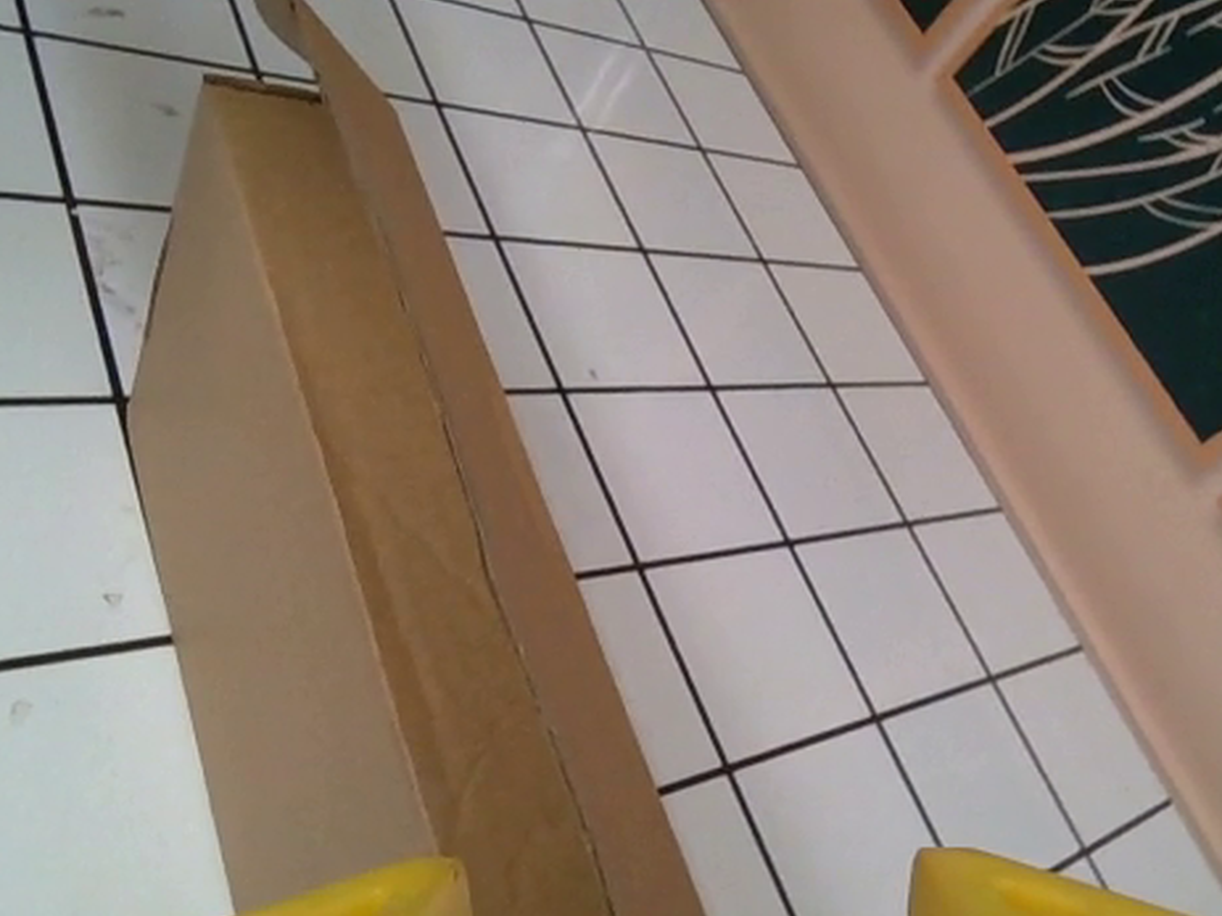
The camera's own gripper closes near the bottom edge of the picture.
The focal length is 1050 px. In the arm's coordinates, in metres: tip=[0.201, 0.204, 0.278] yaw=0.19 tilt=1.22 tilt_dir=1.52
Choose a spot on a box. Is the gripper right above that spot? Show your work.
Box: pixel (328, 539)
Going straight down, the gripper lands: below the picture
Offset right in the picture ~ -0.019 m
Offset up in the picture ~ 0.111 m
Picture right, in the arm's axes = (cos(yaw), sin(yaw)) = (cos(0.19), sin(0.19)) = (0.982, 0.189)
Picture up, in the arm's axes = (-sin(yaw), cos(yaw)) = (-0.189, 0.982)
Move = offset right * picture right + offset up * picture up = -0.019 * (0.982, 0.189) + 0.111 * (-0.189, 0.982) = (-0.040, 0.105) m
Target = tip + move = (0.201, 0.204) + (-0.040, 0.105) = (0.161, 0.309) m
Length of the move = sqrt((-0.040)**2 + 0.105**2) = 0.112 m
Lined up (within 0.02 m)? 0.112 >= 0.02, so no
